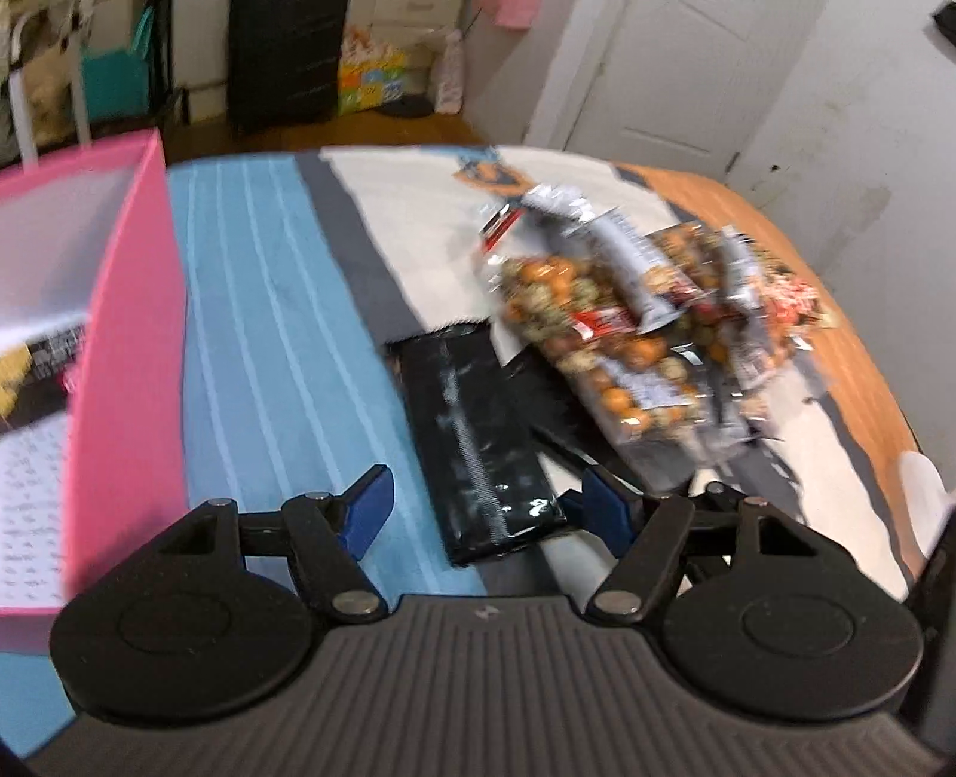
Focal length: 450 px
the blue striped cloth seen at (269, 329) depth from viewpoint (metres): 0.23
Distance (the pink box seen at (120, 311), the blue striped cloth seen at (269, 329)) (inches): 5
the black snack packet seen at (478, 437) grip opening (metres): 0.05
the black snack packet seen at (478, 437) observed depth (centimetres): 20
